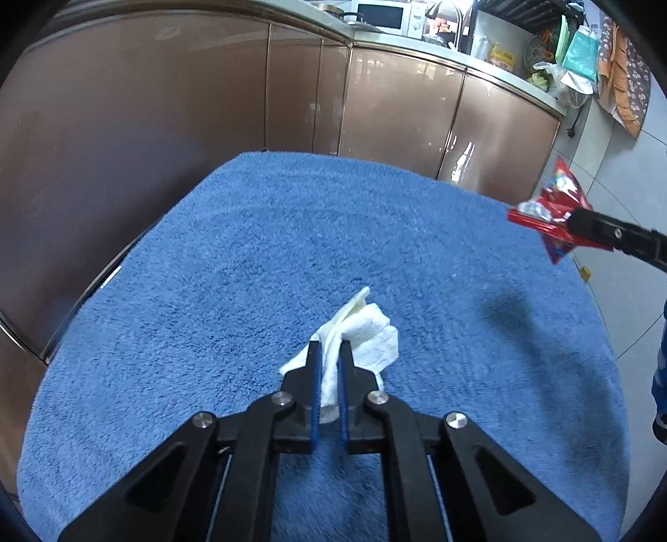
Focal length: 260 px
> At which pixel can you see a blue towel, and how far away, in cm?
[258, 267], 20.8 cm
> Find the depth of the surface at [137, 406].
11.5 cm
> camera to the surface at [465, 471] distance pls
4.4 cm
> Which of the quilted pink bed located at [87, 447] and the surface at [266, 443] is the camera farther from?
No quilted pink bed in this image
